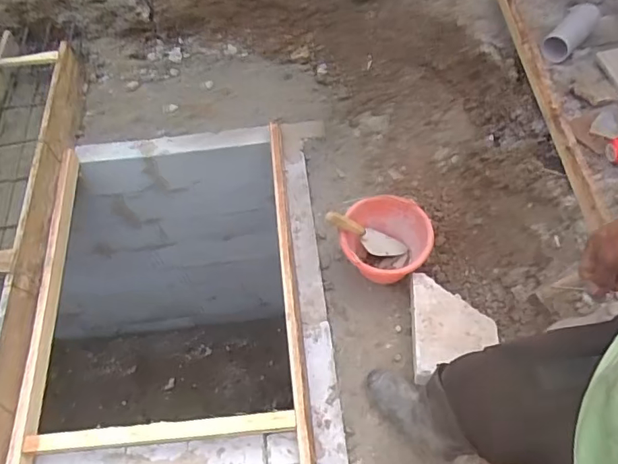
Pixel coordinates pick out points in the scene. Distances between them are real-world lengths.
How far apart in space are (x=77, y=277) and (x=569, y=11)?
2.096 meters

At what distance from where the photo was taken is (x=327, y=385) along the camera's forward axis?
1.279 meters

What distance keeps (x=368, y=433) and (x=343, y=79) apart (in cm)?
122.1

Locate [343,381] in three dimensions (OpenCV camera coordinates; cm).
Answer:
(8.6, 37.4, 128.5)

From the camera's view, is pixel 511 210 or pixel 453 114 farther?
pixel 453 114

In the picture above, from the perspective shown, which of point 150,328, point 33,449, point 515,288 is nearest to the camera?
point 33,449

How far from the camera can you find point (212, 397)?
2686mm

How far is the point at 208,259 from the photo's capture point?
226.4 centimetres

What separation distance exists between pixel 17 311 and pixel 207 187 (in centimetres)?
75.3

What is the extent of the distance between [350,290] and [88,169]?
942mm

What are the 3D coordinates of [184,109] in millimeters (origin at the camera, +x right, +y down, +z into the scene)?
(-413, -408, 1709)

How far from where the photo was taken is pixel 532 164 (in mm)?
1415

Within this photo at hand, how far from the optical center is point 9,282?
50.96 inches

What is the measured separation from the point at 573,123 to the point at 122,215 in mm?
1521

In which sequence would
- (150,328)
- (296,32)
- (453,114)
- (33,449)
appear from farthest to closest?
1. (150,328)
2. (296,32)
3. (453,114)
4. (33,449)

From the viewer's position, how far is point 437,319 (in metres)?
1.261

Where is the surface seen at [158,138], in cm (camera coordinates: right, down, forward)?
(-49.6, -30.7, 168.6)

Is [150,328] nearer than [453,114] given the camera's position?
No

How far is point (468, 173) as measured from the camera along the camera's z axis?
61.28 inches

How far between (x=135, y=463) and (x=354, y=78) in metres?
1.412

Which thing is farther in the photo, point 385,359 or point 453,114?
point 453,114

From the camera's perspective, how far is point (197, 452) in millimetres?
1209

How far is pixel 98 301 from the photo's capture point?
2.356m
